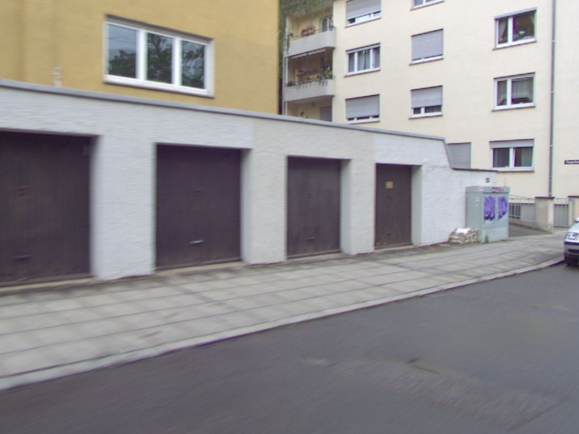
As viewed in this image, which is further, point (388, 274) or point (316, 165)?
point (316, 165)

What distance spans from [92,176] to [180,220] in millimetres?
1812

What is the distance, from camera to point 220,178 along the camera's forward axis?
950 cm

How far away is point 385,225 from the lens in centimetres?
1361

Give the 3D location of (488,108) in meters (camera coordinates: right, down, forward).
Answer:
(9.67, -5.17, 27.46)

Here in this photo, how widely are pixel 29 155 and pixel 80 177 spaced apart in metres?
0.83

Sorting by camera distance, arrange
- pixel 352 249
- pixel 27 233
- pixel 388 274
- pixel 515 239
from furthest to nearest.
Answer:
pixel 515 239 > pixel 352 249 > pixel 388 274 > pixel 27 233

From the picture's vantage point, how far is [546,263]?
12.8 meters

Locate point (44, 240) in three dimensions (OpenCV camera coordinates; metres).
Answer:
(-3.45, 0.33, 7.09)

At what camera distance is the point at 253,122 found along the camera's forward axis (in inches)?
382

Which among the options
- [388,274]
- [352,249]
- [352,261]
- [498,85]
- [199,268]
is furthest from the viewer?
[498,85]

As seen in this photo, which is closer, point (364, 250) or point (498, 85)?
point (364, 250)

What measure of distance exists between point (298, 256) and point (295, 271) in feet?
5.02

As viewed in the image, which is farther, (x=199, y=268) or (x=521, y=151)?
(x=521, y=151)

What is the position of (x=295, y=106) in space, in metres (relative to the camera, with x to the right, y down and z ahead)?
(0.36, -7.41, 36.80)

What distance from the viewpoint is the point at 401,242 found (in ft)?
46.2

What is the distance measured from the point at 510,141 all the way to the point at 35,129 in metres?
24.7

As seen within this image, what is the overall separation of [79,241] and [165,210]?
1599 mm

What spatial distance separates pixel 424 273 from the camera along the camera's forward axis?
1038 cm

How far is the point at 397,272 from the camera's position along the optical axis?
10366 millimetres

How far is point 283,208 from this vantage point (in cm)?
1044

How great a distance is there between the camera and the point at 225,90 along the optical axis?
13.0 meters

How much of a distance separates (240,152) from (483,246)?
26.2 feet
